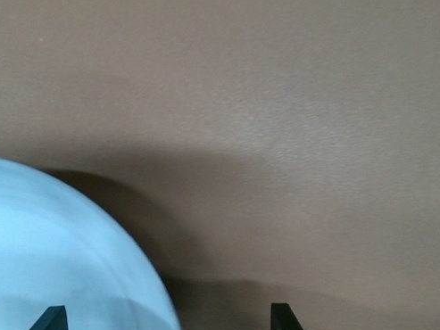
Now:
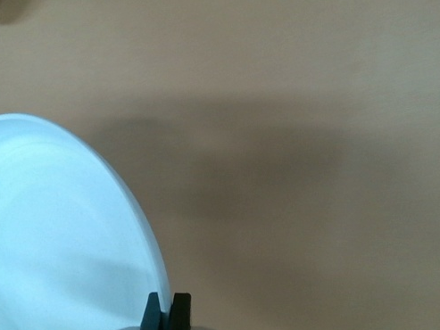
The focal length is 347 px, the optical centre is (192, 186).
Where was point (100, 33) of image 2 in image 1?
out of view
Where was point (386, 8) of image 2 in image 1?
out of view
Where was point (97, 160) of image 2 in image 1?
moved
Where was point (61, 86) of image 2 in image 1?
out of view
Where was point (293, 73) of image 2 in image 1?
out of view
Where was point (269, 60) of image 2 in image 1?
out of view
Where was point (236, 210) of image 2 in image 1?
out of view
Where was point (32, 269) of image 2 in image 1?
out of view
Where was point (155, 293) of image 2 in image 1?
on the gripper
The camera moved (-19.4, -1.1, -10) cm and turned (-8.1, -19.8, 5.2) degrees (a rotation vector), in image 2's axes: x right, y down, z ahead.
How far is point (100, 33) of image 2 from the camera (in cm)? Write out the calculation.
Same point in image 1: out of view, so can't triangulate
Depth by eye ≈ 35.1 cm
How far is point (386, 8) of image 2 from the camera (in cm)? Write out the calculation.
Same point in image 1: out of view, so can't triangulate
Depth by eye ≈ 26.0 cm
